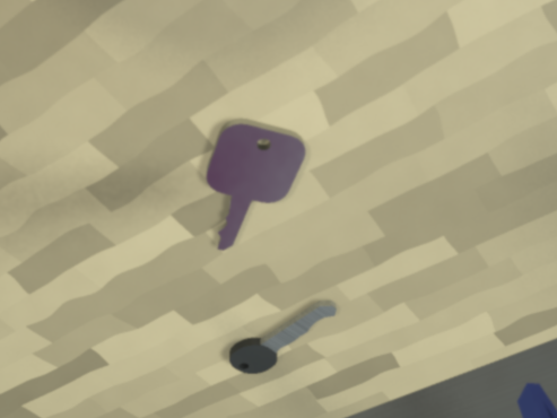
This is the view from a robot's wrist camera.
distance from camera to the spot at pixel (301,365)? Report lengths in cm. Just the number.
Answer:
24.4
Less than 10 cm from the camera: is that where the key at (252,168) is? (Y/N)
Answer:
N.
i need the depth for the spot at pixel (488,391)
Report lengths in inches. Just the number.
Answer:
16.7
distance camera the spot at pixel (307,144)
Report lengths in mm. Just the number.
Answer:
172
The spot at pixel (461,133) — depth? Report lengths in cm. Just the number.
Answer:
17.4
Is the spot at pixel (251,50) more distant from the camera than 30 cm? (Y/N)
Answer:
N.
